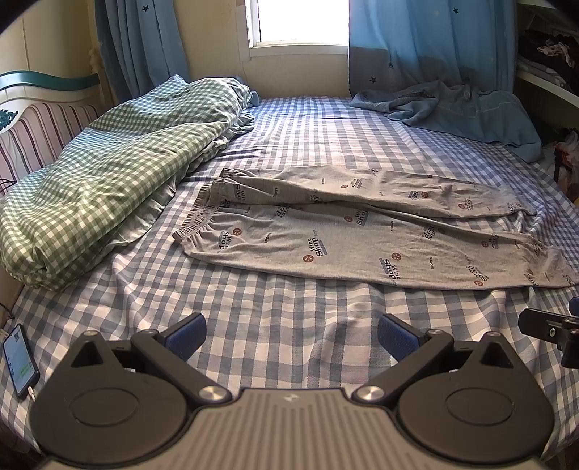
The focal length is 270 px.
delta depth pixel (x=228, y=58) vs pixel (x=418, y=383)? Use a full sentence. The additional distance from the camera to pixel (x=228, y=58), beyond pixel (x=418, y=383), is 39.2 in.
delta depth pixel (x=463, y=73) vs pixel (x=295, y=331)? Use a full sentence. The additional distance from the camera to pixel (x=463, y=73), beyond pixel (x=295, y=331), is 24.9 in.
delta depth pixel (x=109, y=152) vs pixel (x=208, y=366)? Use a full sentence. The additional distance from the camera to pixel (x=109, y=152), beyond pixel (x=208, y=366), is 10.7 in.
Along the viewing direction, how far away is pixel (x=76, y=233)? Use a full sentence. From the viewpoint of this photo, pixel (x=76, y=233) is 14.2 in away.
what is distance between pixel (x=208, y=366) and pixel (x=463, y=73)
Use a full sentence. Taking depth into account, pixel (x=208, y=366) and pixel (x=463, y=73) are 64.1 in apart.
